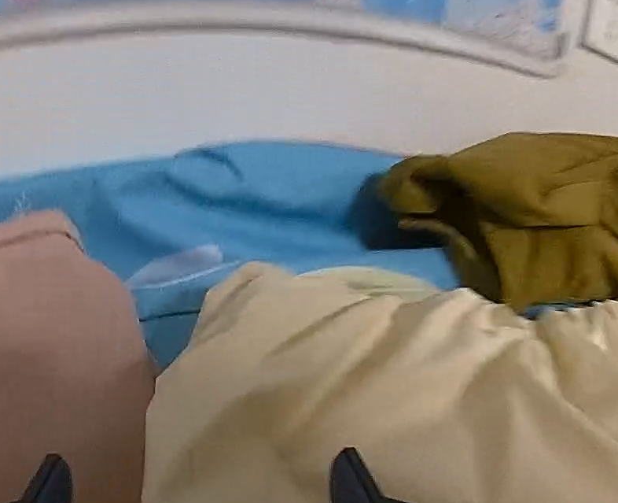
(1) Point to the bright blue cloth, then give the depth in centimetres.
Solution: x=259, y=197, 32.2 cm
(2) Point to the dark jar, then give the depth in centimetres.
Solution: This photo doesn't show any dark jar.
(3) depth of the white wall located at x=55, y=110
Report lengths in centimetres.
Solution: Its depth is about 25.7 cm.
